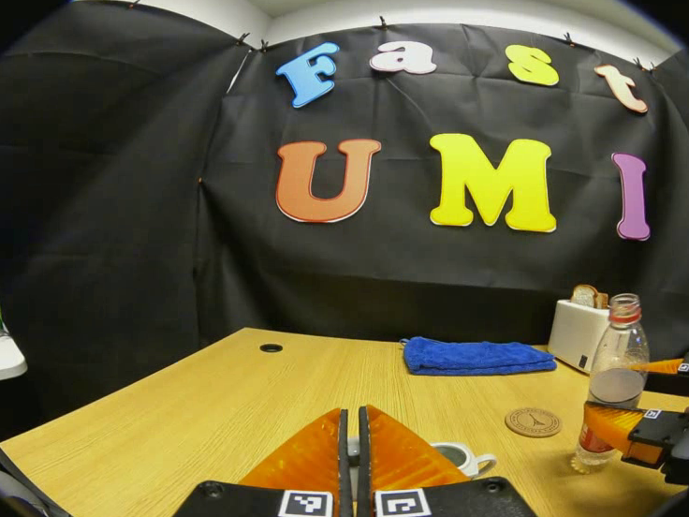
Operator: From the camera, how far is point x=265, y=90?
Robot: 37.4 inches
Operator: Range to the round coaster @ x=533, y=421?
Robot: 12.0 inches
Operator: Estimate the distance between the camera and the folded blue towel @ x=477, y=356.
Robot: 22.5 inches
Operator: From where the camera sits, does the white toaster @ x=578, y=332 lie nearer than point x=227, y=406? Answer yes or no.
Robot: No
